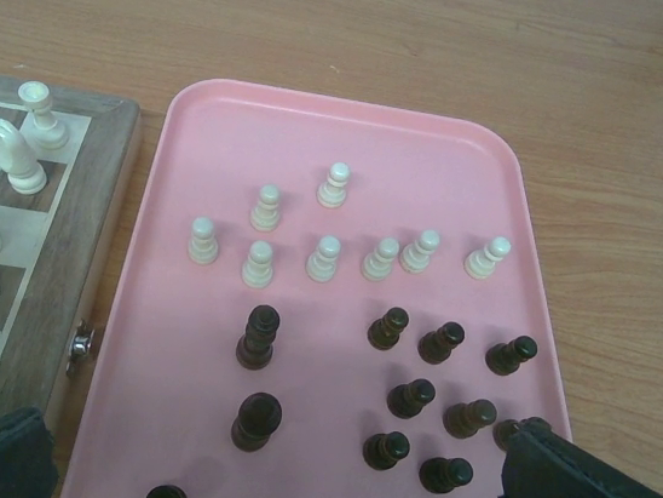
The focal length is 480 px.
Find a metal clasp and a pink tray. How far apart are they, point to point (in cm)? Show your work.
Metal clasp: at (79, 344), depth ≈ 20.7 cm
Pink tray: at (191, 448), depth ≈ 20.6 cm
Offset in the image plane ≈ 6.7 cm
Depth offset = 20.7 - 20.6 = 0.1 cm
Distance = √(offset in the image plane² + depth offset²) = √(6.7² + 0.1²) = 6.7 cm
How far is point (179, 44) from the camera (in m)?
0.329
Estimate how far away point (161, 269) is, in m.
0.244
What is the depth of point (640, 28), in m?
0.414
